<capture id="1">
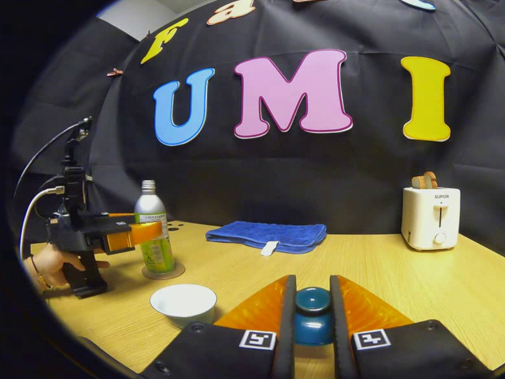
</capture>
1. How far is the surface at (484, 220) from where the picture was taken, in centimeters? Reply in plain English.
The camera is 31.9 cm from the surface at (484, 220).
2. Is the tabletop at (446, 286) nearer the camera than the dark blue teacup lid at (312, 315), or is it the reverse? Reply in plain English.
The dark blue teacup lid is closest.
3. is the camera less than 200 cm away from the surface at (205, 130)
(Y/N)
Y
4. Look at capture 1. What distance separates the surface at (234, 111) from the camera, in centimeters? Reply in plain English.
Around 68.3 cm.
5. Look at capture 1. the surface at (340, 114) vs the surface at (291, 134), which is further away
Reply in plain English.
That's the surface at (291, 134).
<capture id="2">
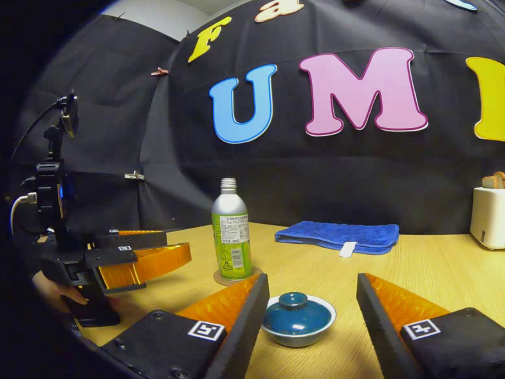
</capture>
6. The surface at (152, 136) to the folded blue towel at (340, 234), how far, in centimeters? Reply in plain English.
Around 95.0 cm, point to point.
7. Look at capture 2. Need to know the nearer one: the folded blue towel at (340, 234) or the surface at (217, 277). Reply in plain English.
That would be the surface at (217, 277).
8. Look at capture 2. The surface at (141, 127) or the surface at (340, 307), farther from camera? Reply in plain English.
The surface at (141, 127) is more distant.
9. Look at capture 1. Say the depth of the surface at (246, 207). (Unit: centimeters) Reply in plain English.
The camera is 76.3 cm from the surface at (246, 207).
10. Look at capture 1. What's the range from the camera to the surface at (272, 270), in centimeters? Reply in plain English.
I'd say 41.3 cm.
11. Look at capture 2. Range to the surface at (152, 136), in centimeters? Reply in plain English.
The camera is 90.4 cm from the surface at (152, 136).
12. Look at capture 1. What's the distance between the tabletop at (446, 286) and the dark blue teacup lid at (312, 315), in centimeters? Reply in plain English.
Somewhere around 28.5 cm.
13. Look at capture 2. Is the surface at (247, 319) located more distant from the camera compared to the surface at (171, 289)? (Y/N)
N
